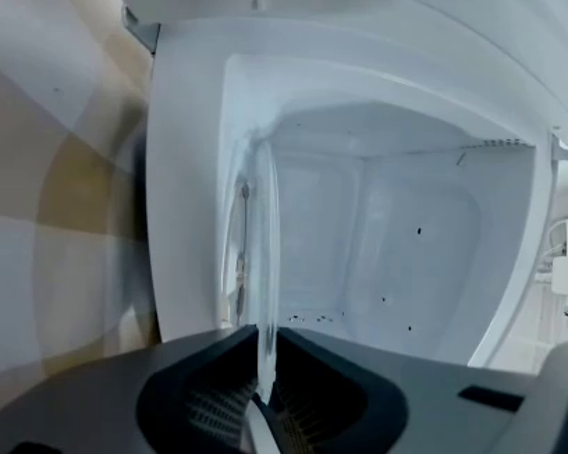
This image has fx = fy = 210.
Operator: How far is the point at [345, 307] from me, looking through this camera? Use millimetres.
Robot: It's 358 mm away.
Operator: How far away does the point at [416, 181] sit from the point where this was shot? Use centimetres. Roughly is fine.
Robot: Looks like 21 cm.
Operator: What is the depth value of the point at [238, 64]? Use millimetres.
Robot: Maybe 65 mm.
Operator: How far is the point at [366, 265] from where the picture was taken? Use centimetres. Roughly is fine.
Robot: The depth is 32 cm.
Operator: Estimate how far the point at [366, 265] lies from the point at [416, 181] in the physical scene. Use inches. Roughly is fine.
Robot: About 6 in, straight-line.
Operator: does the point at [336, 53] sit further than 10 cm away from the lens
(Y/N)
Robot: N
